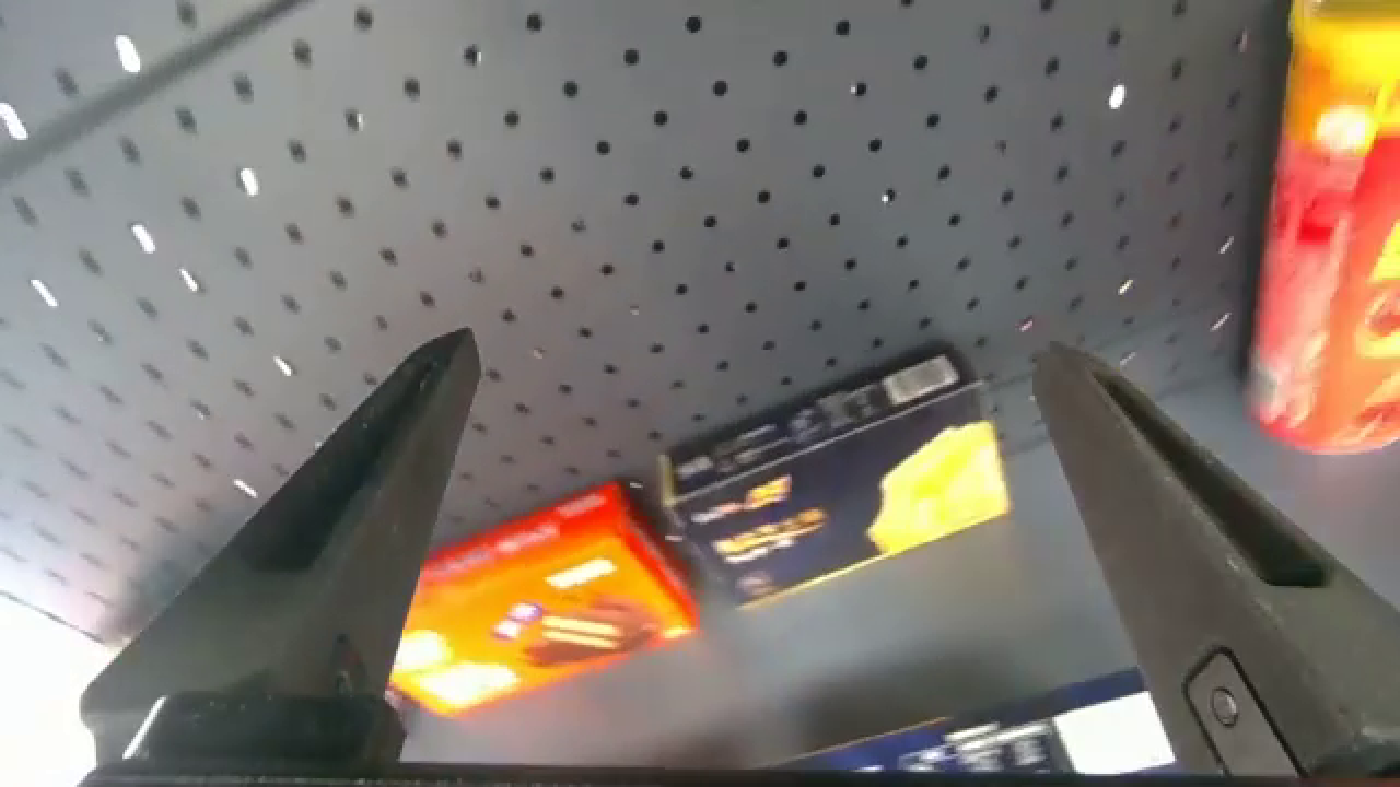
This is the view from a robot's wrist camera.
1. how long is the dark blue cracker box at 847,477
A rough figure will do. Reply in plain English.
The estimate for the length of the dark blue cracker box at 847,477 is 6 inches.
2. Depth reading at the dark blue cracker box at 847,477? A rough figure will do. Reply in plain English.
The camera sees the dark blue cracker box at 847,477 at a depth of 14 inches.
